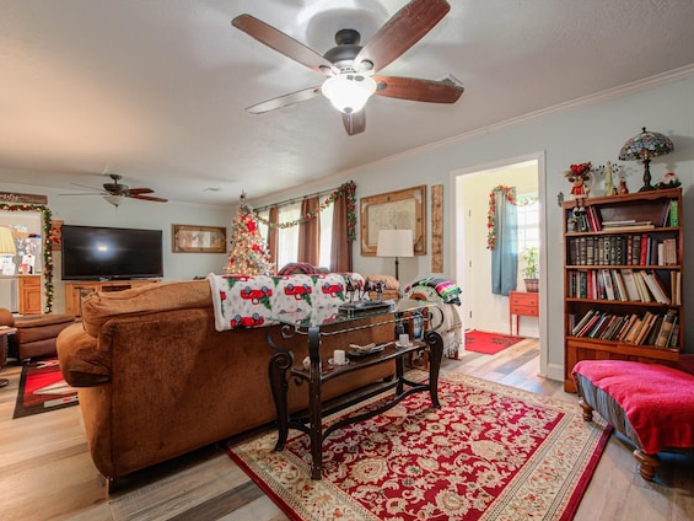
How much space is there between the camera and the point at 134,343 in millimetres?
1598

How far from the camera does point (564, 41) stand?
2056 millimetres

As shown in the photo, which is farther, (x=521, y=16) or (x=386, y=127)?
(x=386, y=127)

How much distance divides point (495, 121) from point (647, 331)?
7.35ft

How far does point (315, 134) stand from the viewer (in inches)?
143

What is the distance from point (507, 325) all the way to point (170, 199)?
695cm

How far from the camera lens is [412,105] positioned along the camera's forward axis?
2939 millimetres

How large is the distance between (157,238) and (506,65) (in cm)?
684

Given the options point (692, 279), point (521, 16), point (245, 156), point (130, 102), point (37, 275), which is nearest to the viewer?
point (521, 16)

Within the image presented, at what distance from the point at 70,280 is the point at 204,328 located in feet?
18.9

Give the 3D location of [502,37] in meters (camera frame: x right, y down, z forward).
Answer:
(0.97, -1.39, 2.03)

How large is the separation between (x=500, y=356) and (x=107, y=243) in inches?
269

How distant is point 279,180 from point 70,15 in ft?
12.4

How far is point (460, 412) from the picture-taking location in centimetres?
231

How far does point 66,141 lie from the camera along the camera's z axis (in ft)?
12.4

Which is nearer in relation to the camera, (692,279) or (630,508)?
(630,508)

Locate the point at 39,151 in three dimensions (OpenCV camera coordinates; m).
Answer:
(-3.71, -1.32, 4.11)

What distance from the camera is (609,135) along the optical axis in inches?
106

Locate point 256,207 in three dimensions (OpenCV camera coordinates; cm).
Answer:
(-199, -118, 732)

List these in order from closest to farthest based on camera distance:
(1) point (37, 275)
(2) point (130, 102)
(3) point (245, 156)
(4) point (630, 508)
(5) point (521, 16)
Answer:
1. (4) point (630, 508)
2. (5) point (521, 16)
3. (2) point (130, 102)
4. (3) point (245, 156)
5. (1) point (37, 275)

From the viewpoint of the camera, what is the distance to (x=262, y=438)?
80.5 inches

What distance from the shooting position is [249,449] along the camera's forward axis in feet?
6.31
